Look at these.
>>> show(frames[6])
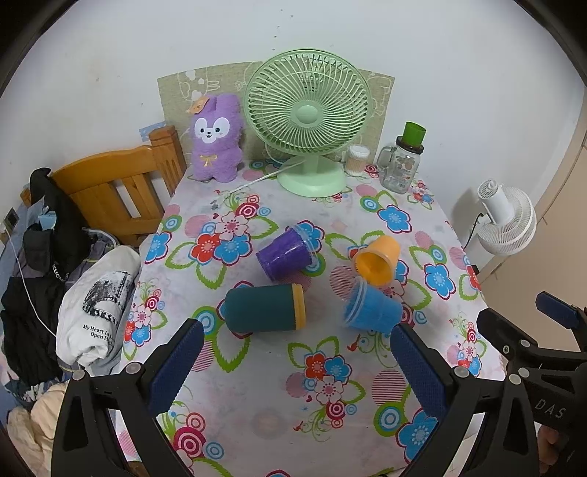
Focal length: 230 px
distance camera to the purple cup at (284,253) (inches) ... 13.3
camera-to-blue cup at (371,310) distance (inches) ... 11.2
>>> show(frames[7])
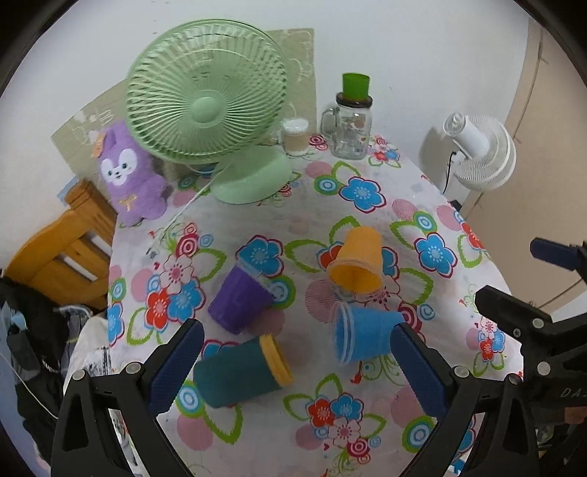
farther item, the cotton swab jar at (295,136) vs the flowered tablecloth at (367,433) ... cotton swab jar
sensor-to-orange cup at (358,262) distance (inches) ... 9.8
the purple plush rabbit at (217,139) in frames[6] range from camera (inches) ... 17.7
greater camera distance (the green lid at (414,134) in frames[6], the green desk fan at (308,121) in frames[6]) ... green lid
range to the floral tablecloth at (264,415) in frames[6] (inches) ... 9.8
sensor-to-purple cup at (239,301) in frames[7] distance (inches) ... 9.9
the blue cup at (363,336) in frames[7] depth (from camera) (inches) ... 8.4
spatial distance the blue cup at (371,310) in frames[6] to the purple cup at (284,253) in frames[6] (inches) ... 5.9
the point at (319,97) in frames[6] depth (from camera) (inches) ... 11.3
